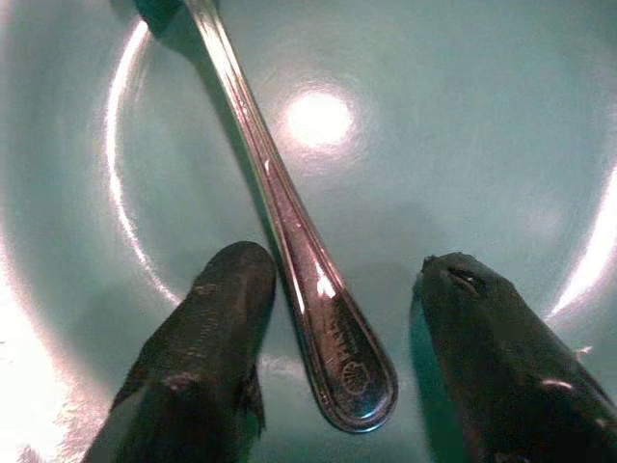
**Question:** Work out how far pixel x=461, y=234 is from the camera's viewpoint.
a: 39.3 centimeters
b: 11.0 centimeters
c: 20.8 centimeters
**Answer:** b: 11.0 centimeters

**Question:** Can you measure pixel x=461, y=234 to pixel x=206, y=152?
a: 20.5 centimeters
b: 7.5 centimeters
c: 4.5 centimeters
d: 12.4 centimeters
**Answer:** b: 7.5 centimeters

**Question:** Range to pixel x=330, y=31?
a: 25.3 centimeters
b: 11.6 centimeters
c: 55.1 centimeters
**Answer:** b: 11.6 centimeters

